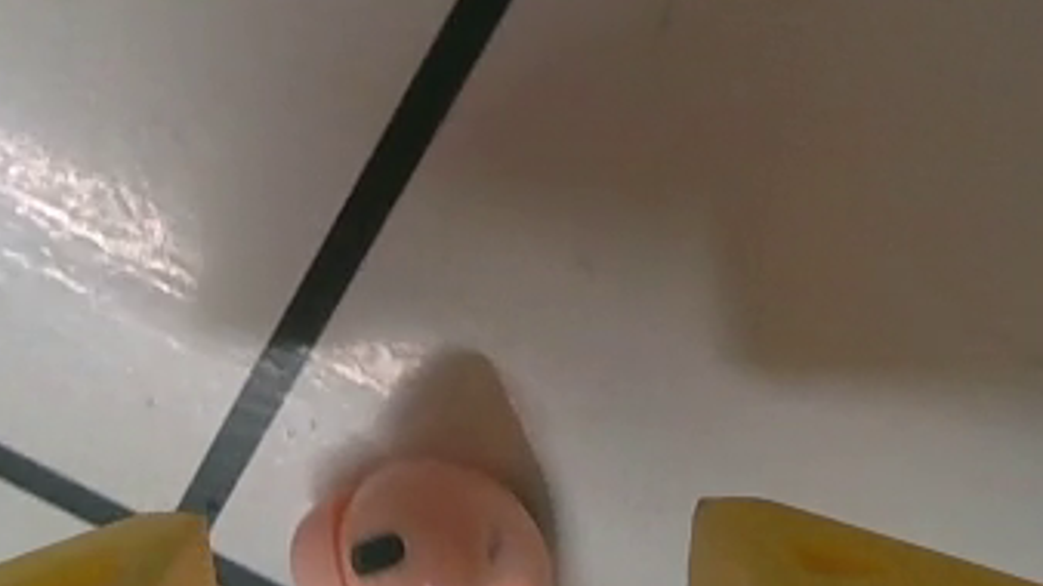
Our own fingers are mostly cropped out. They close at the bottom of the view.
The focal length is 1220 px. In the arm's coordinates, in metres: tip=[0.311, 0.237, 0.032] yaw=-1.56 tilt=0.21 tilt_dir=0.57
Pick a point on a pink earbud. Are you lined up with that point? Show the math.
Pink earbud: at (421, 556)
Where the gripper would land: (459, 482)
Offset right in the image ≈ -0.003 m
Offset up in the image ≈ -0.005 m
Image right, in the arm's axes = (cos(yaw), sin(yaw)) = (cos(-1.56), sin(-1.56)) = (0.011, -1.000)
Image up, in the arm's axes = (-sin(yaw), cos(yaw)) = (1.000, 0.011)
Move = offset right × image right + offset up × image up = -0.003 × (0.011, -1.000) + (-0.005) × (1.000, 0.011) = (-0.005, 0.003) m
Goal = tip + move = (0.311, 0.237) + (-0.005, 0.003) = (0.306, 0.240) m
Length of the move = √((-0.005)² + 0.003²) = 0.006 m
Lined up (within 0.02 m)? 0.006 < 0.02, so yes
